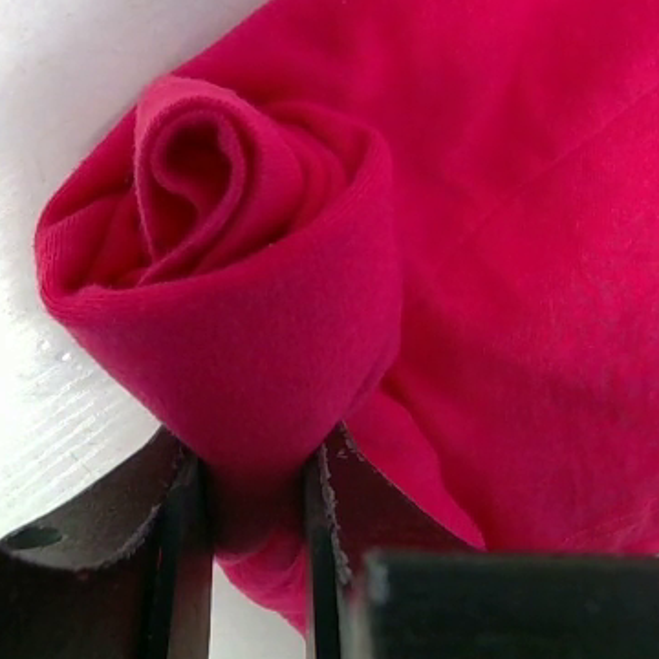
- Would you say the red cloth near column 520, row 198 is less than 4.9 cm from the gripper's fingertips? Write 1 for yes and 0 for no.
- 0
